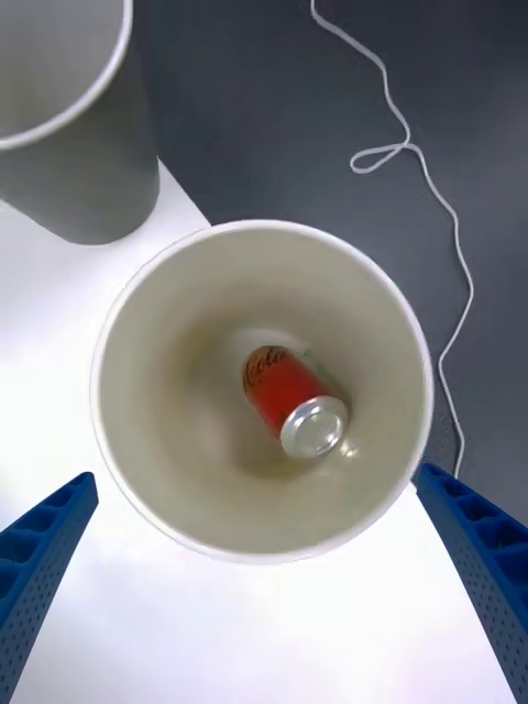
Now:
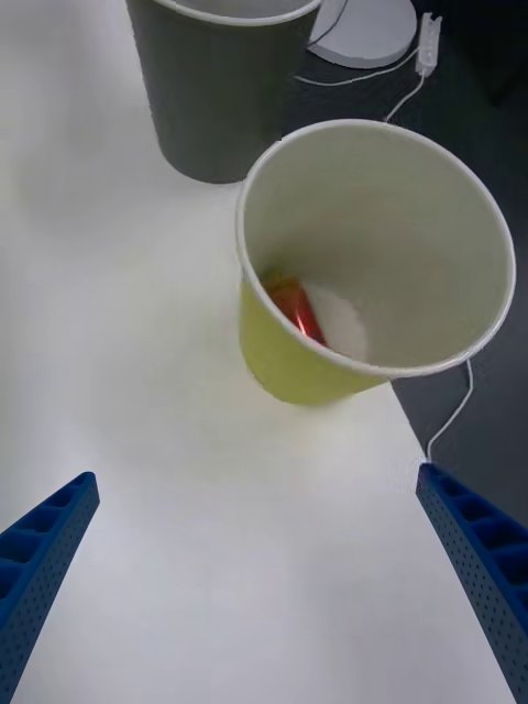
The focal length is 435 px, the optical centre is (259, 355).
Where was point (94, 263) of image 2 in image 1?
[18, 383]
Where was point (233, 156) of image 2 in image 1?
[114, 220]
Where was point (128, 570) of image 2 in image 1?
[150, 671]
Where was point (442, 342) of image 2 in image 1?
[375, 433]
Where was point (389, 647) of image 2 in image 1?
[410, 665]
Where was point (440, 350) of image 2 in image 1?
[372, 450]
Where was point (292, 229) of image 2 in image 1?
[190, 321]
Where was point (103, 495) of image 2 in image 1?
[107, 611]
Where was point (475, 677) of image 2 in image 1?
[498, 667]
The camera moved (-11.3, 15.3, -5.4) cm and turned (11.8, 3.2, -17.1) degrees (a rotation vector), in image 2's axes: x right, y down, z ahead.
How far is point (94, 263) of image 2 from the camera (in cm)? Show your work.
Match in image 1: (18, 383)
Lens distortion: small
Corrected for the turn = (18, 383) rotated by (-11.8, -3.2, 17.1) degrees = (-30, 395)
Disparity in y = 395 − 263 = 132 px
Pixels from centre = 395 − 355 = 40 px
Depth = (focal length × move down − pixels from centre × move ahead) ÷ disparity = (435 × 15.3 − 40 × (-5.4)) ÷ 132 = (6655.5 − (-216)) ÷ 132 = 6871.5 ÷ 132 = 52.1 cm
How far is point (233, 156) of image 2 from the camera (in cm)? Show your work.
Match in image 1: (114, 220)
Lens distortion: small
Corrected for the turn = (114, 220) rotated by (-11.8, -3.2, 17.1) degrees = (127, 272)
Disparity in y = 272 − 156 = 116 px
Pixels from centre = 272 − 355 = -83 px
Depth = (focal length × move down − pixels from centre × move ahead) ÷ disparity = (435 × 15.3 − (-83) × (-5.4)) ÷ 116 = (6655.5 − 448.2) ÷ 116 = 6207.3 ÷ 116 = 53.5 cm
